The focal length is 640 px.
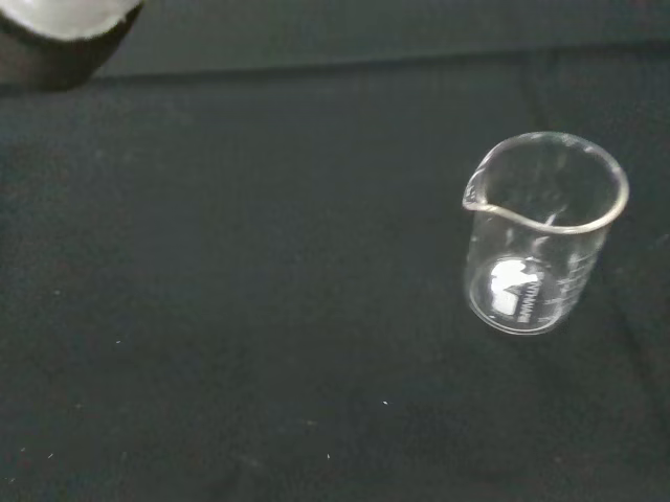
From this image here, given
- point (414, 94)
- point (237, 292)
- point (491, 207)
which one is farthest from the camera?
point (414, 94)

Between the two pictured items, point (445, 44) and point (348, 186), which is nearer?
point (348, 186)

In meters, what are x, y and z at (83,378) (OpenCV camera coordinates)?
(-0.142, 0.070, 0.359)

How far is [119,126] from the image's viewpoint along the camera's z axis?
1.600 ft

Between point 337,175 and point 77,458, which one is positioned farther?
point 337,175

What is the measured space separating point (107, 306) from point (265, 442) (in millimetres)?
133

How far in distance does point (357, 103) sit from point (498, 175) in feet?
0.599

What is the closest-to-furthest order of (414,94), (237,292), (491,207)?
1. (491,207)
2. (237,292)
3. (414,94)

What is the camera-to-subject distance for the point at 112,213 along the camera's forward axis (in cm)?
43.3

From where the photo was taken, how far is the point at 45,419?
345mm

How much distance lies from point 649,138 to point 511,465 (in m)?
0.278

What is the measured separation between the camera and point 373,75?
1.708 ft

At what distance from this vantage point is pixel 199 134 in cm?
48.1

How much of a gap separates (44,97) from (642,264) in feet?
1.484

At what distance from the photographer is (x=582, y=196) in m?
0.345

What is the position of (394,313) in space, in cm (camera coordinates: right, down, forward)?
(3.4, 3.7, 38.2)

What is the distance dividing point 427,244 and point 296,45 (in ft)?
0.775

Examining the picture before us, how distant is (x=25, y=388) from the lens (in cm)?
35.6

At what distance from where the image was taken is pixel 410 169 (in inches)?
17.92

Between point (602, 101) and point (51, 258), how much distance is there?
41.3 cm

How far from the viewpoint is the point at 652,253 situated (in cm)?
40.7

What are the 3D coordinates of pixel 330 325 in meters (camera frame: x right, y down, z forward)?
(-0.005, 0.044, 0.377)

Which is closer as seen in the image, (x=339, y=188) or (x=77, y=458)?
(x=77, y=458)
